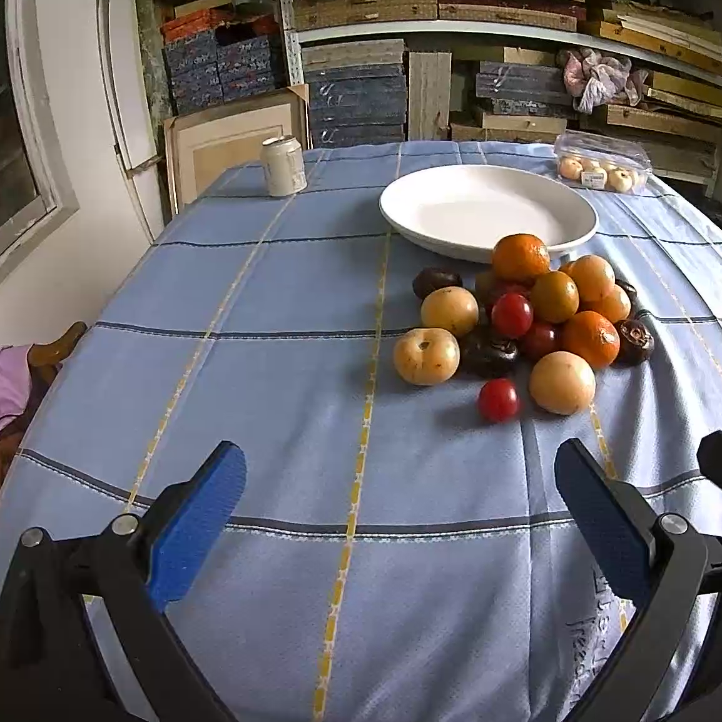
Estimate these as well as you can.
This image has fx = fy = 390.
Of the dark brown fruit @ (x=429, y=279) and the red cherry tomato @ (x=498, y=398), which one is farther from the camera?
dark brown fruit
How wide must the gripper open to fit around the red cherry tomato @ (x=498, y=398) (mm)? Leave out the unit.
27
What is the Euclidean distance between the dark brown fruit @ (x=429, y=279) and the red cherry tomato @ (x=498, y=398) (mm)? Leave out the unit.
119
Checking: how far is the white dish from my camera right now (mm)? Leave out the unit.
457
